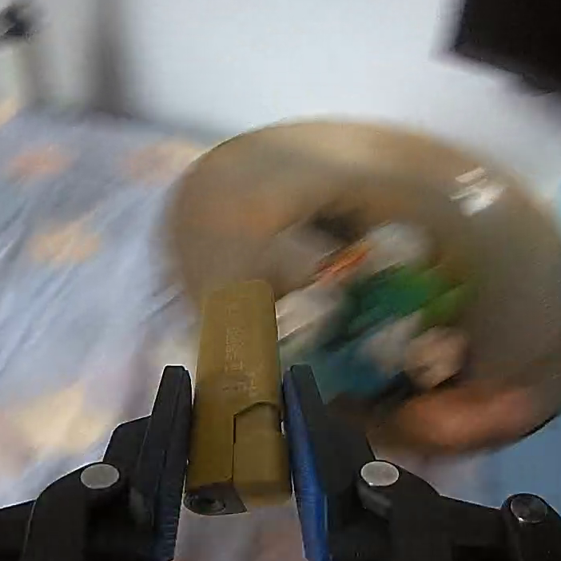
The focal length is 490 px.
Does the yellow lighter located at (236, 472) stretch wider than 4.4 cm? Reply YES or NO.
NO.
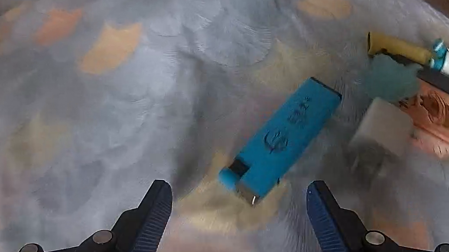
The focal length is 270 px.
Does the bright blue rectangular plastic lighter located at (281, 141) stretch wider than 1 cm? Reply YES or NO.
YES.
